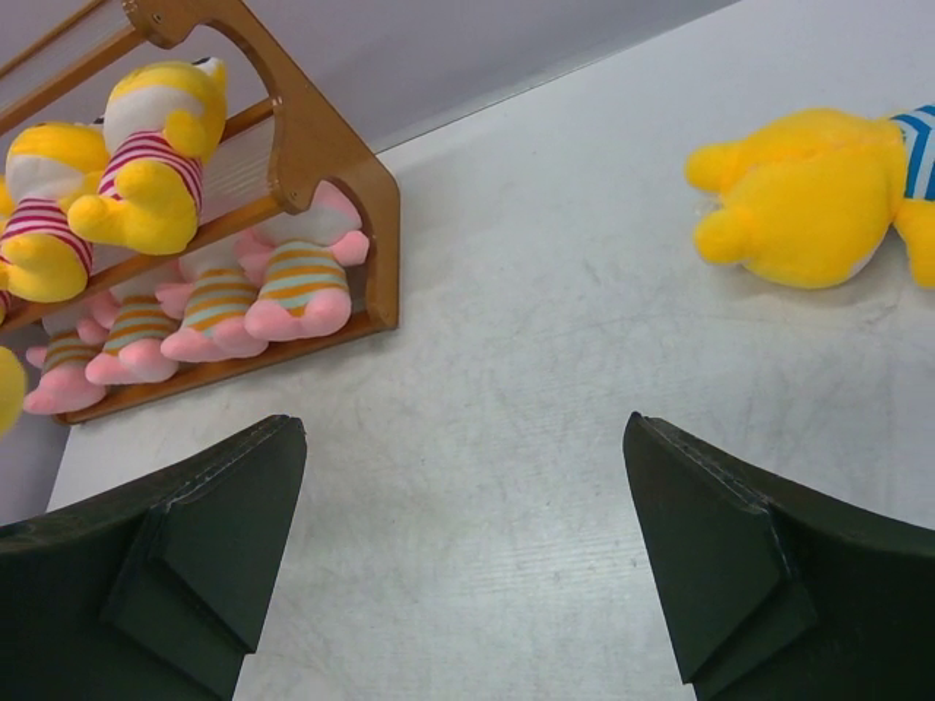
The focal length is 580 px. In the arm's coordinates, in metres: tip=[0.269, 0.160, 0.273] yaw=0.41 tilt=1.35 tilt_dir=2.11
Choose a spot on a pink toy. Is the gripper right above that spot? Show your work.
Pink toy: pixel (300, 256)
Spot straight below the gripper: (663, 543)
Offset right in the picture ≈ -0.269 m
Offset up in the picture ≈ 0.254 m
Picture right, in the arm's axes = (cos(yaw), sin(yaw)) = (cos(0.41), sin(0.41)) = (0.917, 0.399)
Picture up, in the arm's axes = (-sin(yaw), cos(yaw)) = (-0.399, 0.917)
Move = offset right × picture right + offset up × picture up = -0.269 × (0.917, 0.399) + 0.254 × (-0.399, 0.917) = (-0.348, 0.126) m
Target = tip + move = (0.269, 0.160) + (-0.348, 0.126) = (-0.079, 0.286) m
Distance to move = √((-0.348)² + 0.126²) = 0.370 m
Lined up (within 0.02 m)? 0.370 ≥ 0.02, so no
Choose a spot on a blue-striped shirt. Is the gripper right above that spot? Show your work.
Blue-striped shirt: pixel (921, 181)
Spot straight below the gripper: (663, 543)
Offset right in the picture ≈ 0.180 m
Offset up in the picture ≈ 0.180 m
Picture right, in the arm's axes = (cos(yaw), sin(yaw)) = (cos(0.41), sin(0.41)) = (0.917, 0.399)
Picture up, in the arm's axes = (-sin(yaw), cos(yaw)) = (-0.399, 0.917)
Move = offset right × picture right + offset up × picture up = 0.180 × (0.917, 0.399) + 0.180 × (-0.399, 0.917) = (0.093, 0.237) m
Target = tip + move = (0.269, 0.160) + (0.093, 0.237) = (0.362, 0.397) m
Distance to move = √(0.093² + 0.237²) = 0.255 m
Lined up (within 0.02 m)? 0.255 ≥ 0.02, so no
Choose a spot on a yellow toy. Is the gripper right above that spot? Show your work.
Yellow toy: pixel (813, 189)
Spot straight below the gripper: (663, 543)
Offset right in the picture ≈ 0.127 m
Offset up in the picture ≈ 0.190 m
Picture right, in the arm's axes = (cos(yaw), sin(yaw)) = (cos(0.41), sin(0.41)) = (0.917, 0.399)
Picture up, in the arm's axes = (-sin(yaw), cos(yaw)) = (-0.399, 0.917)
Move = offset right × picture right + offset up × picture up = 0.127 × (0.917, 0.399) + 0.190 × (-0.399, 0.917) = (0.041, 0.225) m
Target = tip + move = (0.269, 0.160) + (0.041, 0.225) = (0.310, 0.385) m
Distance to move = √(0.041² + 0.225²) = 0.229 m
Lined up (within 0.02 m)? 0.229 ≥ 0.02, so no
